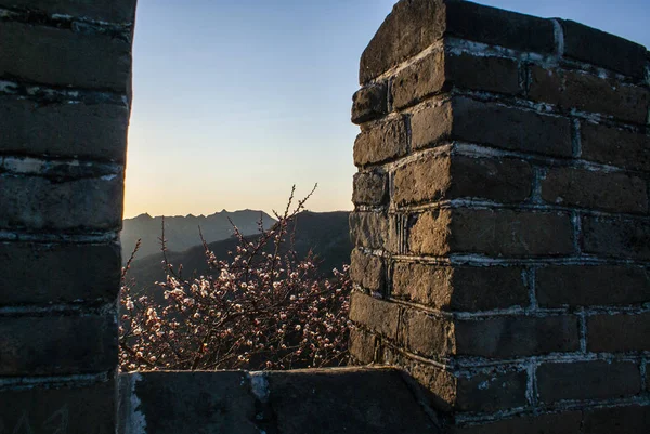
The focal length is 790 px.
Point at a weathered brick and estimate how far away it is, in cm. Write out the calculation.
Pixel: (491, 232)
Edges: (408, 234), (571, 234)
Size in pixels = 571 − 408 = 163 px
True size ≈ 37.6 cm
Depth = focal length × true size ÷ size in pixels = 790 × 37.6 ÷ 163 = 182.2 cm
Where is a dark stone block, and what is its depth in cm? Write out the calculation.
Pixel: (517, 336)
Edges: (456, 339), (577, 333)
Size in pixels = √((577 − 456)² + (339 − 333)²) = 121 px
True size ≈ 28.1 cm
Depth = focal length × true size ÷ size in pixels = 790 × 28.1 ÷ 121 = 183.5 cm
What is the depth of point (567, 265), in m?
1.883
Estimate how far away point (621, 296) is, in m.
1.941
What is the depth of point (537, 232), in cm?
185.8
